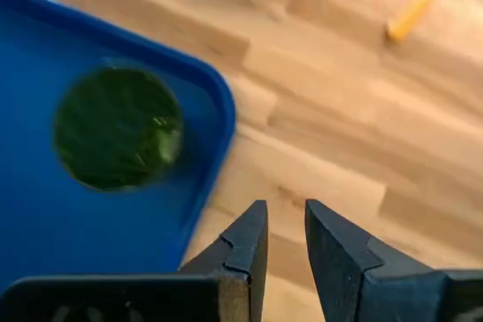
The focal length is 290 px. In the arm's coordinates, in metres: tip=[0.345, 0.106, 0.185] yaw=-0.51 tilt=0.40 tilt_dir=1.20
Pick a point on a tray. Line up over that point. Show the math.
Tray: pixel (52, 227)
Where the gripper would land: (282, 186)
Offset right in the picture ≈ -0.249 m
Offset up in the picture ≈ -0.045 m
Picture right, in the arm's axes = (cos(yaw), sin(yaw)) = (cos(-0.51), sin(-0.51)) = (0.873, -0.488)
Picture up, in the arm's axes = (-sin(yaw), cos(yaw)) = (0.488, 0.873)
Move = offset right × picture right + offset up × picture up = -0.249 × (0.873, -0.488) + (-0.045) × (0.488, 0.873) = (-0.239, 0.082) m
New position = tip + move = (0.345, 0.106) + (-0.239, 0.082) = (0.106, 0.188) m
Length of the move = √((-0.239)² + 0.082²) = 0.253 m
Lined up before moving (within 0.02 m)? 0.253 ≥ 0.02, so no
